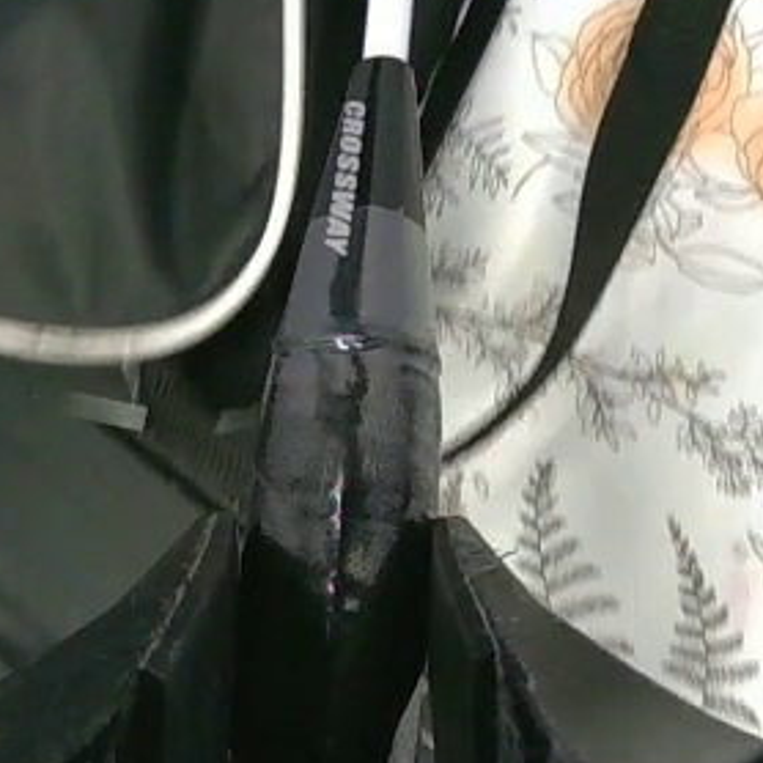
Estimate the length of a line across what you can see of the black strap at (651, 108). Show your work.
Real size ≈ 1.8 cm
Opposite edges: (611, 92), (685, 123)
Size in the image = √((685 - 611)² + (123 - 92)²) = 80 px
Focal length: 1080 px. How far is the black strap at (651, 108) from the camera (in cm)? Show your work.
Distance from the camera = focal length × real size / size in the image = 1080 × 1.8 / 80 = 24.3 cm
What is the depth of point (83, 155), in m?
0.190
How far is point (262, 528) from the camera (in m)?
0.136
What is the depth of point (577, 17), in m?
0.249
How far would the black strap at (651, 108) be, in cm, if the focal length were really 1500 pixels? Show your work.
Distance from the camera = focal length × real size / size in the image = 1500 × 1.8 / 80 = 33.8 cm
